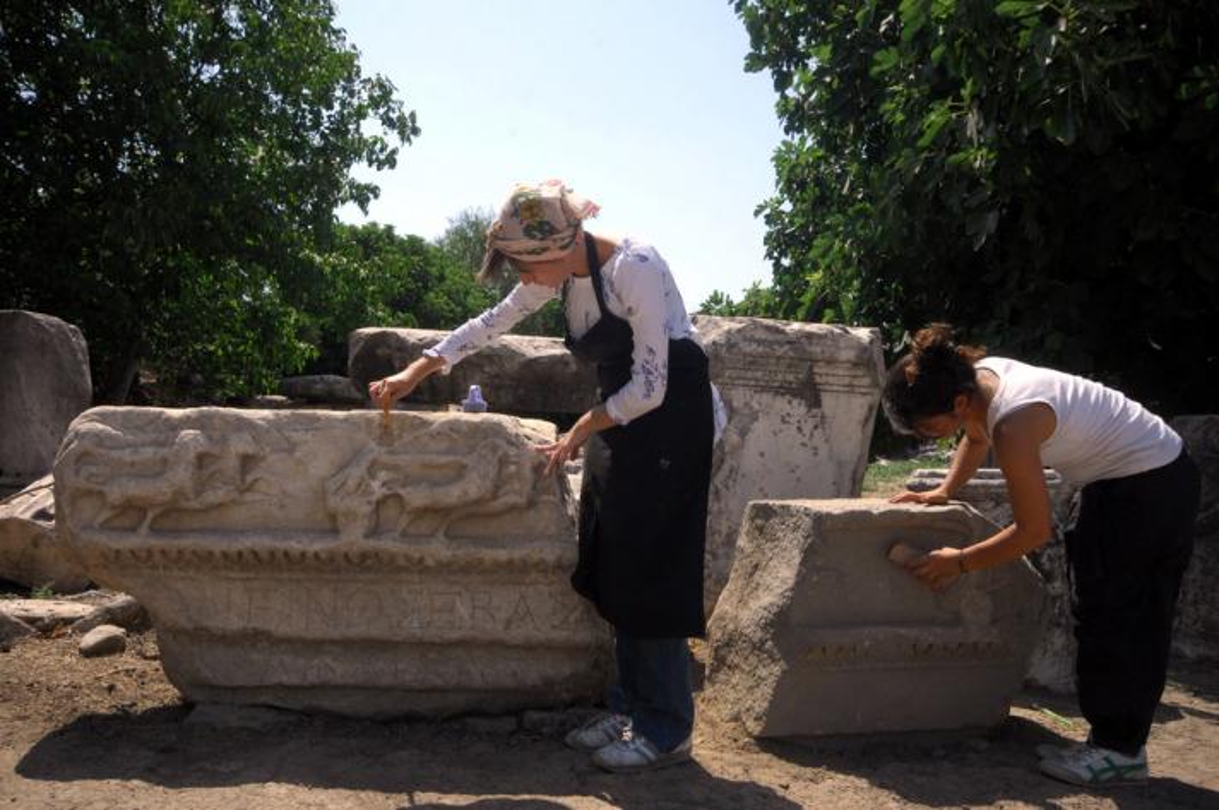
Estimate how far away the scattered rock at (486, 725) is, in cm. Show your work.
Edges: (461, 725), (519, 725)
Actual size ≈ 17.2 cm
Size in pixels = 519 - 461 = 58 px
Focal length ≈ 1080 px
Depth = focal length · actual size / size in pixels = 1080 · 17.2 / 58 = 320.3 cm
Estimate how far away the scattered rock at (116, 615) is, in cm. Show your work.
Edges: (74, 622), (149, 621)
Actual size ≈ 30.3 cm
Size in pixels = √((149 - 74)² + (622 - 621)²) = 75 px
Depth = focal length · actual size / size in pixels = 1080 · 30.3 / 75 = 436.3 cm
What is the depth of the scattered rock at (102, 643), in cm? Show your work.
Edges: (77, 645), (127, 635)
Actual size ≈ 18.9 cm
Size in pixels = √((127 - 77)² + (645 - 635)²) = 51 px
Depth = focal length · actual size / size in pixels = 1080 · 18.9 / 51 = 400.2 cm
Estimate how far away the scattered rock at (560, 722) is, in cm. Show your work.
Edges: (520, 716), (600, 713)
Actual size ≈ 24.0 cm
Size in pixels = √((600 - 520)² + (716 - 713)²) = 80 px
Depth = focal length · actual size / size in pixels = 1080 · 24.0 / 80 = 324.0 cm
